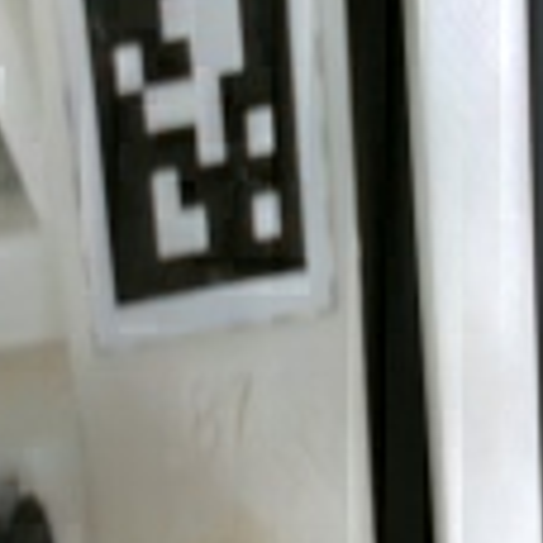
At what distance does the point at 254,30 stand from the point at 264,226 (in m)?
0.011

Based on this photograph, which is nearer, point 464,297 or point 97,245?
point 97,245

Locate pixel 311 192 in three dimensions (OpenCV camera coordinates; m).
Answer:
(0.004, -0.005, 0.077)

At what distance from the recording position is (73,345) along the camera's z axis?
82 millimetres

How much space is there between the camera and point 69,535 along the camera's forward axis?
0.281 ft

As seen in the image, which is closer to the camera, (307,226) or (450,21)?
(307,226)

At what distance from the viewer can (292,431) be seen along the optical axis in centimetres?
8.2

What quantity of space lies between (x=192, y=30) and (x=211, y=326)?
0.058ft

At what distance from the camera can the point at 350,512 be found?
83mm

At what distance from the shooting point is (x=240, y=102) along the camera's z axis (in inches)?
3.00

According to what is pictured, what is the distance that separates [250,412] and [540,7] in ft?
0.381

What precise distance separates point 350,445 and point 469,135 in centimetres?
7.9

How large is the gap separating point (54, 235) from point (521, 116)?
98 mm

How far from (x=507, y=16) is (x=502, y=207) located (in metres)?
0.022

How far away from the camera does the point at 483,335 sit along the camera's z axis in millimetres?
157

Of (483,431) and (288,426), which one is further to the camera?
(483,431)

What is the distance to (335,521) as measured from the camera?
8.3cm

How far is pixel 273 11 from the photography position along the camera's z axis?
0.074 meters

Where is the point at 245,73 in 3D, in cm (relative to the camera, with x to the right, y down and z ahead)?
(-0.3, -1.1, 7.5)

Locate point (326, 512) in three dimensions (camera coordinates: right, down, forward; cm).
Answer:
(0.6, 1.5, 8.3)

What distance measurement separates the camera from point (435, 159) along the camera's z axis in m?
0.151
